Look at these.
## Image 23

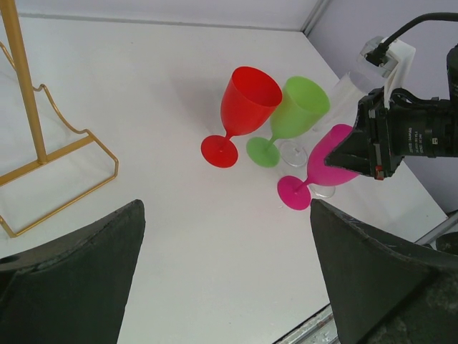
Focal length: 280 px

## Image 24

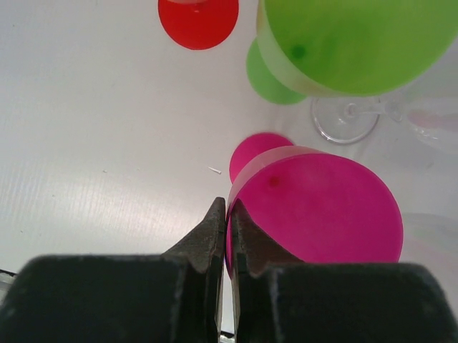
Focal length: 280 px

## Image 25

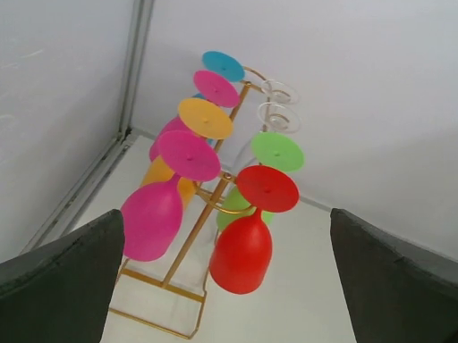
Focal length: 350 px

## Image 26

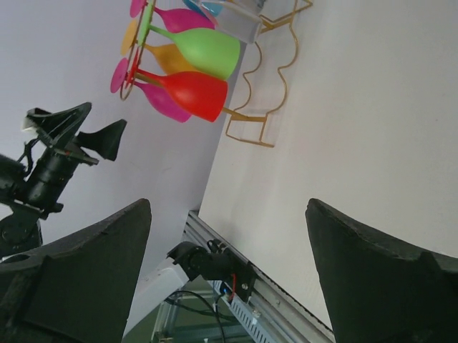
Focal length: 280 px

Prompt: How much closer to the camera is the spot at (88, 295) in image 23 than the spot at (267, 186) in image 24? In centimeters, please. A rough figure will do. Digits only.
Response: 8

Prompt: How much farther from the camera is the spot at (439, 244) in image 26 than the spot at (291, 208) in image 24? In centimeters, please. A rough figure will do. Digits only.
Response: 17

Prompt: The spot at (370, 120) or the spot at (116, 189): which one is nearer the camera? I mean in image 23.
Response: spot at (370, 120)

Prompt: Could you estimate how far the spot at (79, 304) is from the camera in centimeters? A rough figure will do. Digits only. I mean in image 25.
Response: 10

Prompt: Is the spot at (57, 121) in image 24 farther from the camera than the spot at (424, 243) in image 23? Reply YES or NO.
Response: NO

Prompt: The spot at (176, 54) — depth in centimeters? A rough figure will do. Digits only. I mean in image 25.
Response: 77

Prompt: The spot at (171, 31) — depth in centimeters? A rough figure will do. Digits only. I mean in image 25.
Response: 74

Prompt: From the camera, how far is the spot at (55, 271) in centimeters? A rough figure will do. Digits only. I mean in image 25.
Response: 9

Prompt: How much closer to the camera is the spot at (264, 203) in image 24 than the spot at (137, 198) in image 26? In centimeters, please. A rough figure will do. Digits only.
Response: 69

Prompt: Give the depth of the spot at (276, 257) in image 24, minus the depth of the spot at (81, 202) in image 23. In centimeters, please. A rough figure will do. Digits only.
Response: -32

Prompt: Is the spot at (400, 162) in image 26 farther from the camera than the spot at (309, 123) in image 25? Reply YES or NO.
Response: NO

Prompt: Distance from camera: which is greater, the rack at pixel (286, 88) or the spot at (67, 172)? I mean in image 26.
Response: rack at pixel (286, 88)

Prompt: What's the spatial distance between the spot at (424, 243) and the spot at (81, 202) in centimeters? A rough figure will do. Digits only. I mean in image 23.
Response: 69

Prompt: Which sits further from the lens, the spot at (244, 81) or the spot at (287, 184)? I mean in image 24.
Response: spot at (244, 81)

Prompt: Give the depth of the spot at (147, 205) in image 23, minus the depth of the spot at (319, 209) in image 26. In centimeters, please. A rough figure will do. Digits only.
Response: 30

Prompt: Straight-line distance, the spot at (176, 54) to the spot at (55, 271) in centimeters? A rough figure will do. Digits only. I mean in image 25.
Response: 74

